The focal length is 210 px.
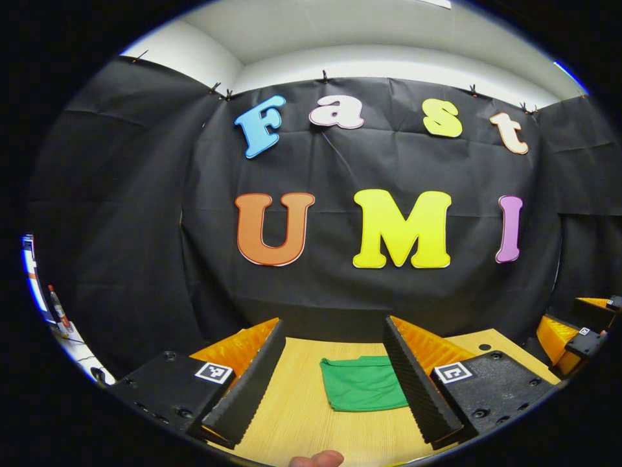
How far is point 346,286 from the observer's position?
67.2 cm

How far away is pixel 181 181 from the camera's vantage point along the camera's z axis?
0.735 metres

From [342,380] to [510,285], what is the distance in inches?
29.29

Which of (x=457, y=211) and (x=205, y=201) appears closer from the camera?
(x=457, y=211)

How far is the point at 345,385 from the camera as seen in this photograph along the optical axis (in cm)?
43.2

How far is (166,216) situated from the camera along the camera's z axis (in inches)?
26.92

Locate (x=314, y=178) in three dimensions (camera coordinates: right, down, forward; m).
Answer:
(0.009, -0.224, 0.723)

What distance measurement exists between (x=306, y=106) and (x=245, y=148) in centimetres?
33.7

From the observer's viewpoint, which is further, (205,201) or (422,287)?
(205,201)

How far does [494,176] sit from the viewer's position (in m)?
0.527

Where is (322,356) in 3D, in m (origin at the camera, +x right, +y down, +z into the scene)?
(0.023, 0.478, 0.597)

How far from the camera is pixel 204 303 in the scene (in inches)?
29.71

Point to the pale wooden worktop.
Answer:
(308, 415)

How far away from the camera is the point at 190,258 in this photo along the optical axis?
2.453ft

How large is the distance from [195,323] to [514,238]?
1351 mm

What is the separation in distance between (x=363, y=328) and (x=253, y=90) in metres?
1.348

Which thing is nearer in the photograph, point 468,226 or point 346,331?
point 468,226

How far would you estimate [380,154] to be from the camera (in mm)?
675
